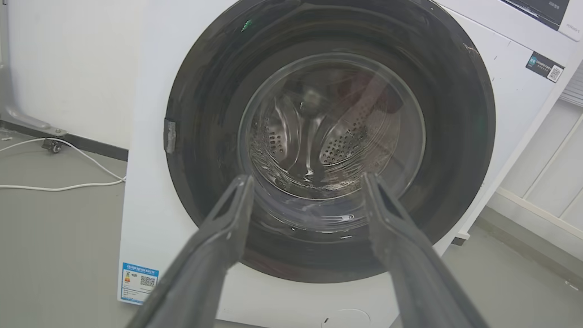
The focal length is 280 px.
What depth does the camera see point (328,210) at?
A: 10 inches
B: 21 inches
C: 31 inches
D: 15 inches

B

how far away is point (567,154) from point (58,327)
A: 134 inches
B: 84 inches

B

Along the viewing direction, how far away is point (571,135)?
A: 30 inches
B: 51 inches

B

Point (58,327): more than 10 inches from the lens or not?
A: No
B: Yes

B

Of the two, point (138,118) and point (50,240), which one is farther back?
A: point (50,240)
B: point (138,118)

A

